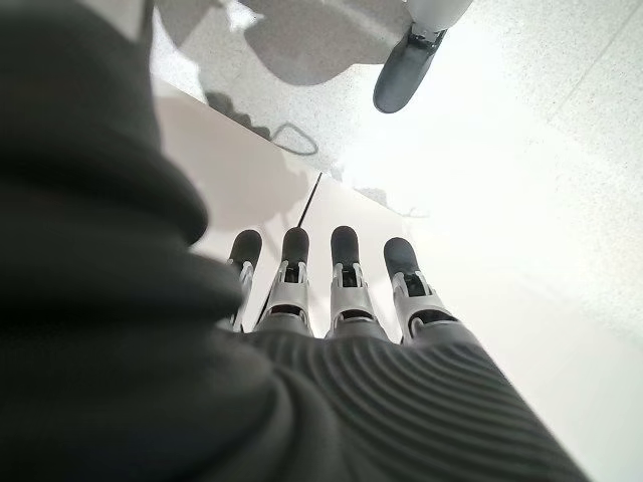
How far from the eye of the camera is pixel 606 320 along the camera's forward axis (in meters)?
0.615

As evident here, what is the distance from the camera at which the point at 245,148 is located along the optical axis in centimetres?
41.5

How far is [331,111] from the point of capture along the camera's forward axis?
539mm

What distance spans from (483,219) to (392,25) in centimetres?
37.6

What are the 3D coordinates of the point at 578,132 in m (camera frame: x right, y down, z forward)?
(0.472, -0.187, 0.498)

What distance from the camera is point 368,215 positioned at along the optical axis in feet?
1.366

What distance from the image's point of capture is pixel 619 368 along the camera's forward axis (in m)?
0.391

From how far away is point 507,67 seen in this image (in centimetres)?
47.8

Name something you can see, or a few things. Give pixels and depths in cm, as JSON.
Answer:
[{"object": "floor", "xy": [522, 152], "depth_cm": 52.2}]

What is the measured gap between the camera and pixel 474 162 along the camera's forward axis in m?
0.540

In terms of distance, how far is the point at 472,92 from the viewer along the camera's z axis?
0.499 meters

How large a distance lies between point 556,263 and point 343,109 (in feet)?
1.674

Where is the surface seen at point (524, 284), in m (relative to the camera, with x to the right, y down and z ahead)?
(0.400, 0.071, 0.525)

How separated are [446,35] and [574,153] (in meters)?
0.297

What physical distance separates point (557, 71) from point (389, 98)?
26.4 cm
